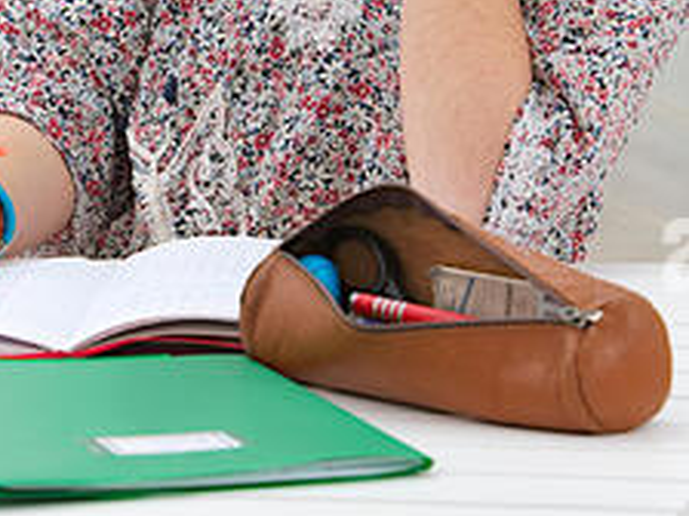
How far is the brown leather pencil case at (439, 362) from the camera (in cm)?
207.0
